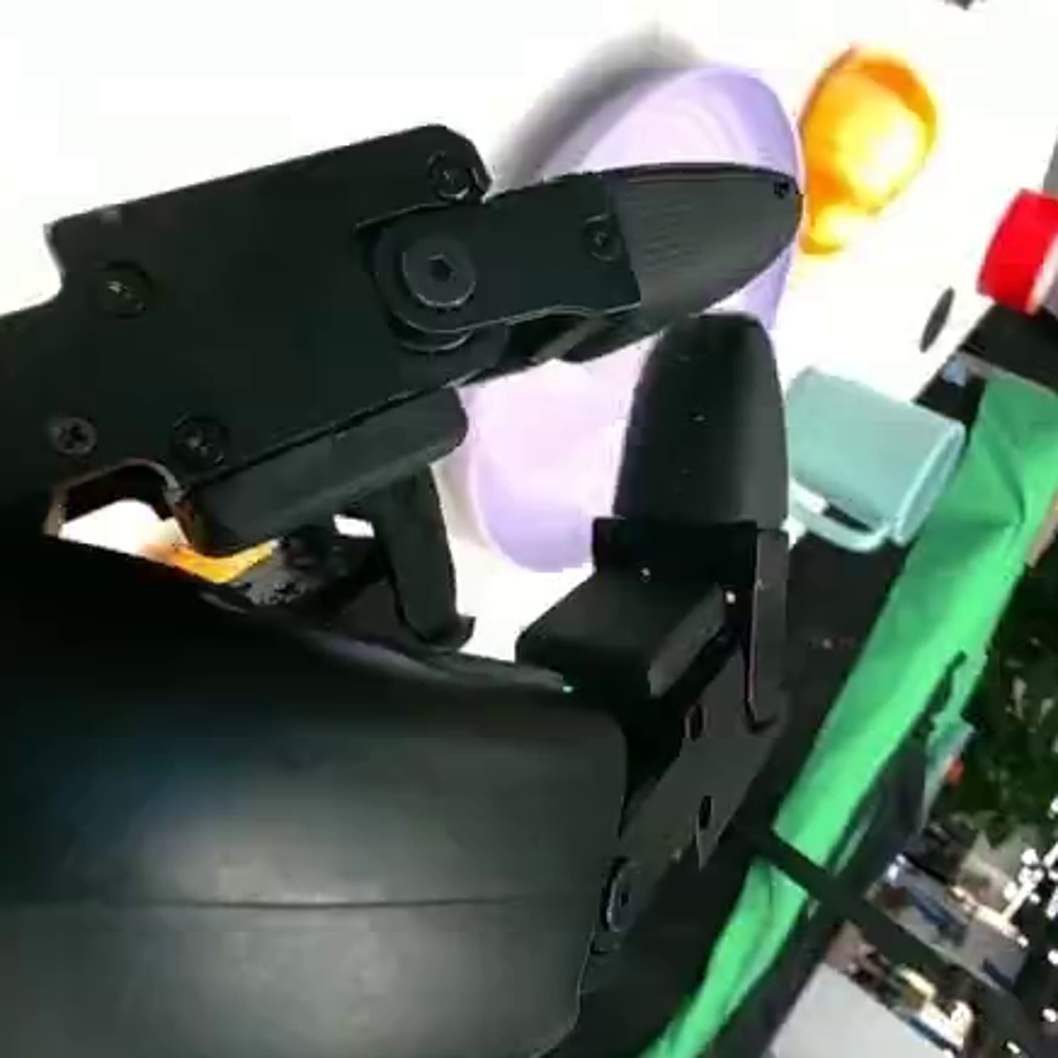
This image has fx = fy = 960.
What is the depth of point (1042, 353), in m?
1.45
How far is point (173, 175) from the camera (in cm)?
20.1
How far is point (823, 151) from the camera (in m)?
0.41
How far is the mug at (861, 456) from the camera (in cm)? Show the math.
Real size ≈ 9.1 cm
Opposite edges: (830, 539), (885, 396)
Apparent size = sqrt((885 - 830)^2 + (539 - 396)^2) = 153 px
Depth = focal length * real size / apparent size = 960 * 9.1 / 153 = 57.1 cm
